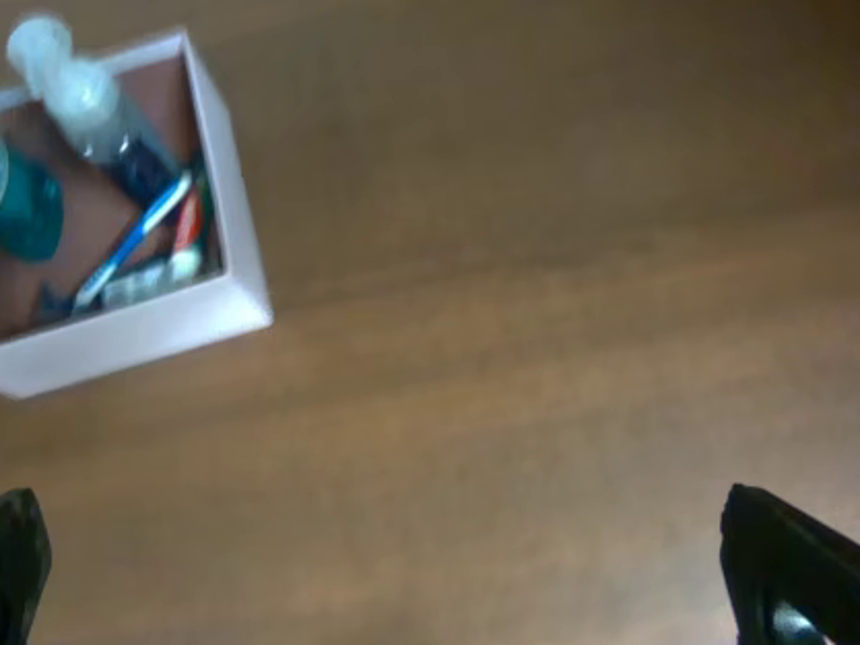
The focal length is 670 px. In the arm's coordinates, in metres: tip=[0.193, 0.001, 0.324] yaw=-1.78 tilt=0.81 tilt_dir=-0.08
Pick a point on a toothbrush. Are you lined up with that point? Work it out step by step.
Toothbrush: at (174, 194)
Where the gripper would land if lowered vertically: (443, 539)
Offset right in the picture: about -0.184 m
Offset up in the picture: about 0.231 m
Picture right, in the arm's axes = (cos(yaw), sin(yaw)) = (cos(-1.78), sin(-1.78)) = (-0.208, -0.978)
Picture up, in the arm's axes = (-sin(yaw), cos(yaw)) = (0.978, -0.208)
Move = offset right * picture right + offset up * picture up = -0.184 * (-0.208, -0.978) + 0.231 * (0.978, -0.208) = (0.264, 0.132) m
Goal = tip + move = (0.193, 0.001) + (0.264, 0.132) = (0.457, 0.133) m
Distance to move = sqrt(0.264^2 + 0.132^2) = 0.295 m
Lined up (within 0.02 m)? 0.295 >= 0.02, so no
